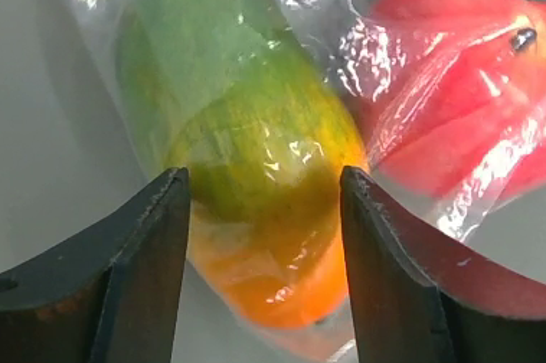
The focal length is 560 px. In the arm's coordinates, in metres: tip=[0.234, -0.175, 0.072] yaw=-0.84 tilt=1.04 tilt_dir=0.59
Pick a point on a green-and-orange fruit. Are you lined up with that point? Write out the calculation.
Green-and-orange fruit: at (225, 94)
Spot straight below the gripper: (263, 181)
Error right in the image ~ -0.011 m
Error up in the image ~ 0.022 m
Image right, in the arm's axes = (cos(yaw), sin(yaw)) = (cos(-0.84), sin(-0.84)) = (0.667, -0.745)
Image up, in the arm's axes = (-sin(yaw), cos(yaw)) = (0.745, 0.667)
Move = error right * image right + error up * image up = -0.011 * (0.667, -0.745) + 0.022 * (0.745, 0.667) = (0.009, 0.023) m
Goal = tip + move = (0.234, -0.175) + (0.009, 0.023) = (0.243, -0.152) m
Length of the move = sqrt(0.009**2 + 0.023**2) = 0.025 m
Lined up (within 0.02 m)? 0.025 >= 0.02, so no
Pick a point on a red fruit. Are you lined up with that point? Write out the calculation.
Red fruit: at (483, 110)
Spot straight below the gripper: (263, 181)
Error right in the image ~ 0.061 m
Error up in the image ~ 0.020 m
Image right, in the arm's axes = (cos(yaw), sin(yaw)) = (cos(-0.84), sin(-0.84)) = (0.667, -0.745)
Image up, in the arm's axes = (-sin(yaw), cos(yaw)) = (0.745, 0.667)
Move = error right * image right + error up * image up = 0.061 * (0.667, -0.745) + 0.020 * (0.745, 0.667) = (0.056, -0.032) m
Goal = tip + move = (0.234, -0.175) + (0.056, -0.032) = (0.290, -0.207) m
Length of the move = sqrt(0.056**2 + (-0.032)**2) = 0.064 m
Lined up (within 0.02 m)? 0.064 >= 0.02, so no
